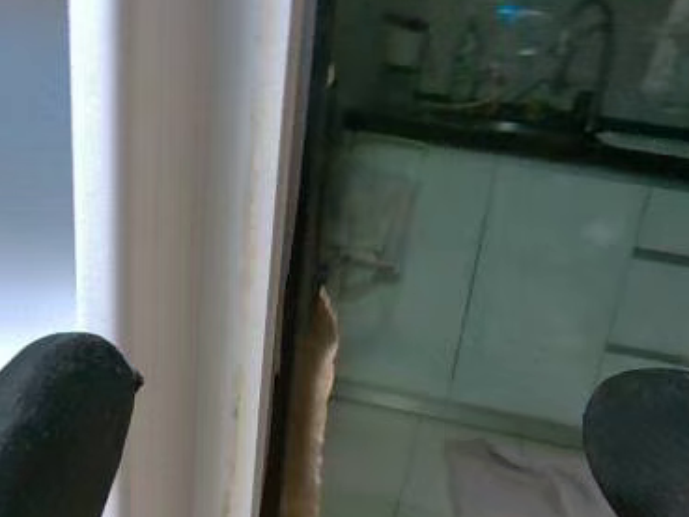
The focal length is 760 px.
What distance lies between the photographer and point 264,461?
293mm

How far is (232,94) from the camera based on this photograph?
0.809 ft

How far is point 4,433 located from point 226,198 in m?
0.192

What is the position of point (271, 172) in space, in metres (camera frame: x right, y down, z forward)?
(-0.024, -0.028, 0.255)

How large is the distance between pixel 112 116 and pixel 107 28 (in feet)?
0.066

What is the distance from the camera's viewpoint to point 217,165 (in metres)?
0.251

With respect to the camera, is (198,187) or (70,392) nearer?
(70,392)

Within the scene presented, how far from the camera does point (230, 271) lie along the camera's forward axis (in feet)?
0.868

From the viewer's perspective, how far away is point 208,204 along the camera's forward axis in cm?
25.4

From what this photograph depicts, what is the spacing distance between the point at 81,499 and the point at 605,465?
2.50 inches

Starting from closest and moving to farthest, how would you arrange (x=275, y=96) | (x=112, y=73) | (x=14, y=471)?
(x=14, y=471) → (x=112, y=73) → (x=275, y=96)

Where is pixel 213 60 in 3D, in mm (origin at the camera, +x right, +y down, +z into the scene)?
(-41, -61, 240)

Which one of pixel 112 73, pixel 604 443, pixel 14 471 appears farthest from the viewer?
pixel 112 73

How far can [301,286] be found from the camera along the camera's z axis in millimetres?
287

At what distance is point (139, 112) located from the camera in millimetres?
205

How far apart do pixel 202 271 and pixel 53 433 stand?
0.189 metres

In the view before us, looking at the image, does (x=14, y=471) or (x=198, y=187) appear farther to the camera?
(x=198, y=187)

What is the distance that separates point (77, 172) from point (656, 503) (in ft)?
0.503

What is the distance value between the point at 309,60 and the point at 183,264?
7.8 cm

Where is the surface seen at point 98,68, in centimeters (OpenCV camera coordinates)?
(-5.8, -4.5, 18.2)

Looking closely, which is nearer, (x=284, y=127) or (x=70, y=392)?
(x=70, y=392)

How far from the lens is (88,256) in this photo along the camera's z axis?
0.195m

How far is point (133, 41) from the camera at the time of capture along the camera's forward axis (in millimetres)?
196
